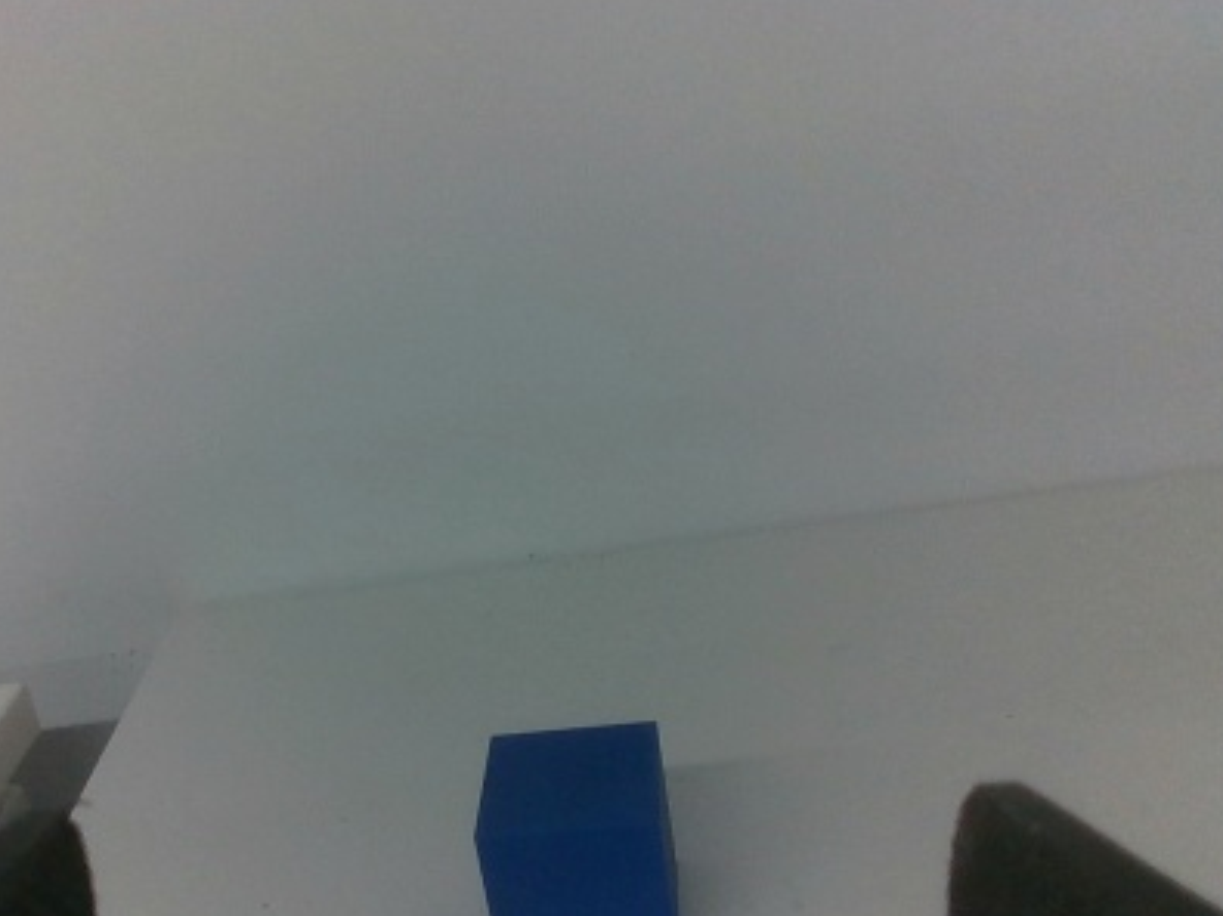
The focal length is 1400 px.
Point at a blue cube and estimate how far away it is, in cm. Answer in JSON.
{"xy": [577, 846], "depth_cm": 37.1}
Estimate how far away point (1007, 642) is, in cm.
51.5
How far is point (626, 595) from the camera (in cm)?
60.0
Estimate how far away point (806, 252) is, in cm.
58.2
